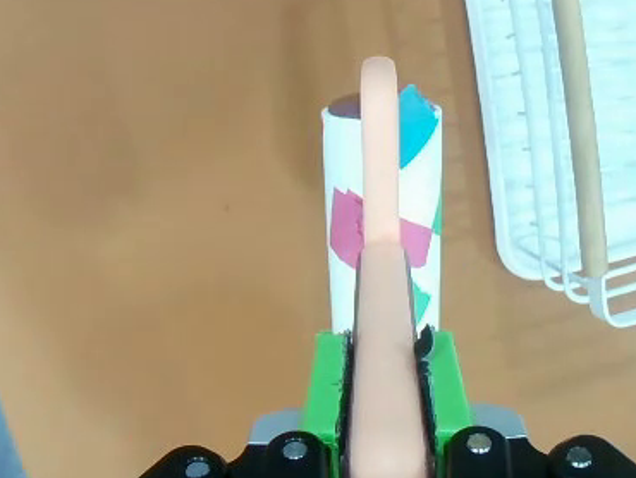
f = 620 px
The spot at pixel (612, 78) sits 42.3 cm from the camera.
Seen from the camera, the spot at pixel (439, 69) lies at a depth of 40.4 cm.
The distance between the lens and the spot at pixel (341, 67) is 39.4 cm.
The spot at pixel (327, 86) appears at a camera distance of 39.5 cm.
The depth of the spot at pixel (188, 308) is 40.6 cm.
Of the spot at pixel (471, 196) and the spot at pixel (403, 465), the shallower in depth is the spot at pixel (403, 465).
